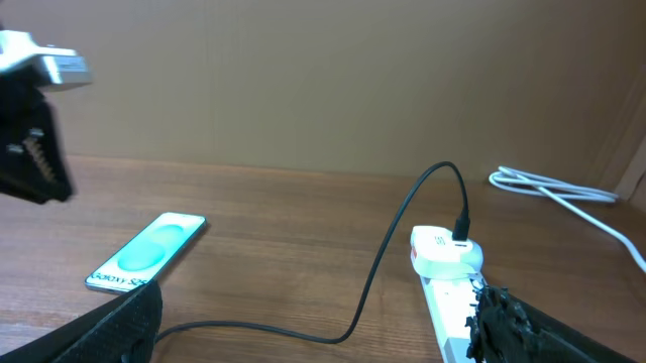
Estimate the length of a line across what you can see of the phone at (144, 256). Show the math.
True size ≈ 14.4 cm
Edge pixels: (105, 290), (194, 215)
Size in the image = √((194 − 105)² + (290 − 215)²) = 116 px
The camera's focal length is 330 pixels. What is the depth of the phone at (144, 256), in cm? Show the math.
Depth = focal length × true size ÷ size in the image = 330 × 14.4 ÷ 116 = 41.0 cm
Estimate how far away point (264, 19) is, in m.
0.53
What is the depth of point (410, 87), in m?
0.56
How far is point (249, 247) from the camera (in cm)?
40.9
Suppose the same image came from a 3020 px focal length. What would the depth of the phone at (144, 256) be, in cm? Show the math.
Depth = focal length × true size ÷ size in the image = 3020 × 14.4 ÷ 116 = 374.9 cm
